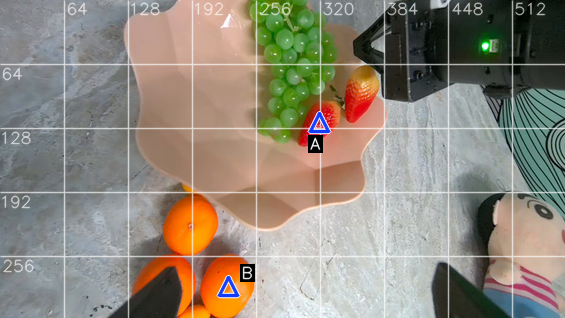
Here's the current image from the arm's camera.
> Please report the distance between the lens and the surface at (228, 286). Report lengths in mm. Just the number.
209
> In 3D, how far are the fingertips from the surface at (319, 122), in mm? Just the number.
191
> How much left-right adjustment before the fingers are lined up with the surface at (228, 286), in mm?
left by 62
